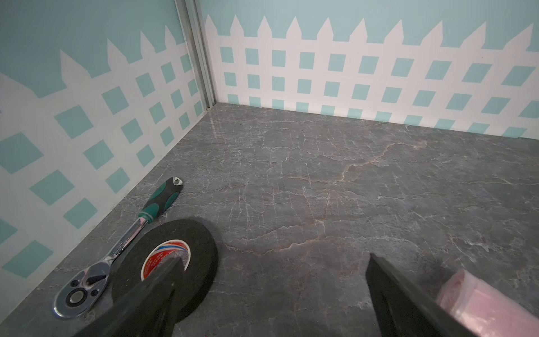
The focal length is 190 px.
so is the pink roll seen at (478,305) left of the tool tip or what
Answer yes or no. no
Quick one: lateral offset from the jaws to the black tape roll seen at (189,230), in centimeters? left 8.8 cm
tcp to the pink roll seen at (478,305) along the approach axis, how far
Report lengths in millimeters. 14 mm
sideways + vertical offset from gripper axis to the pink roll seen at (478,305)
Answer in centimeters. right 14.7 cm; down 5.8 cm
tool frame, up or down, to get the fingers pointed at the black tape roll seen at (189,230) down
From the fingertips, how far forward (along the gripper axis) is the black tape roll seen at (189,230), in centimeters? 8.7 cm
